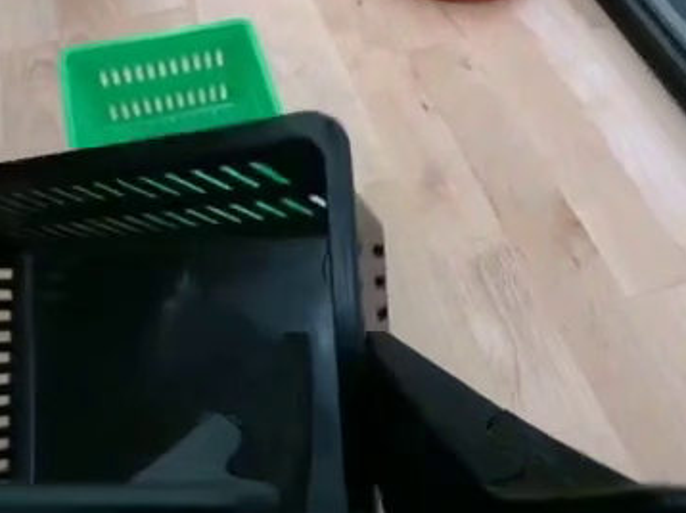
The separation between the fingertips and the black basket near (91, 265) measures 10 cm.
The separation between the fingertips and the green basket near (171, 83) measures 30 cm.
